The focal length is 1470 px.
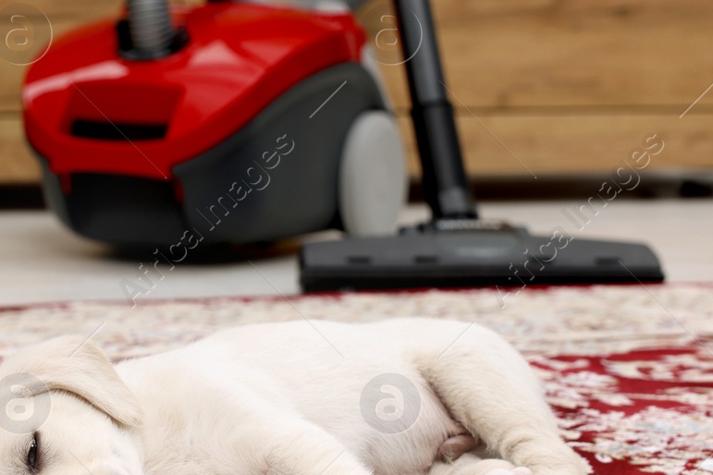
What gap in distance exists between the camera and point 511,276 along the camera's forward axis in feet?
7.03

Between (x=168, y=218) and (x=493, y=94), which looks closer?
(x=168, y=218)

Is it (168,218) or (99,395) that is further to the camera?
(168,218)

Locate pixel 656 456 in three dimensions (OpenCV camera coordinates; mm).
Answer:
(243, 179, 1235)

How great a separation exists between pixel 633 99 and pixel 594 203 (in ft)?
0.84

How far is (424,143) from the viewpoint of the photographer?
7.71 feet

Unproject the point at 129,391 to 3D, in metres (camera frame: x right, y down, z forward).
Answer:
(-0.15, 0.10, 0.99)

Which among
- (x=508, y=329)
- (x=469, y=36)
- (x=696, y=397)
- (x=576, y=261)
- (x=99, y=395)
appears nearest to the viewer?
(x=99, y=395)

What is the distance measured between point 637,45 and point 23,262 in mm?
1480

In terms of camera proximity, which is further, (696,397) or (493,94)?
(493,94)

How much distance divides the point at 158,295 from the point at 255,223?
0.27 m

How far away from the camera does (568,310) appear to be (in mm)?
1951

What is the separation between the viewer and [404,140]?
2.97 meters

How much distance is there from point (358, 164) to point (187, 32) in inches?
14.3

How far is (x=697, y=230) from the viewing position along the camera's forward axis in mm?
2895

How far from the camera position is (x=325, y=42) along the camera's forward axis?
7.97 ft

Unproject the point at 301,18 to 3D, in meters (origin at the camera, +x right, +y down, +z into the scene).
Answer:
(-0.09, -0.36, 2.43)

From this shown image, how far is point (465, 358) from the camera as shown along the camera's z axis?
3.72 feet

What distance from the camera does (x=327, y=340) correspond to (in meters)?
1.14

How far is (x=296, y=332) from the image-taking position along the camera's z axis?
44.8 inches

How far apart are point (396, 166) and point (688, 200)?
3.64 feet

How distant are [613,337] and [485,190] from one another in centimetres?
174

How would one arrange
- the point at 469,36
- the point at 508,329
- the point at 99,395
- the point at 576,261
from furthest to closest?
the point at 469,36 → the point at 576,261 → the point at 508,329 → the point at 99,395
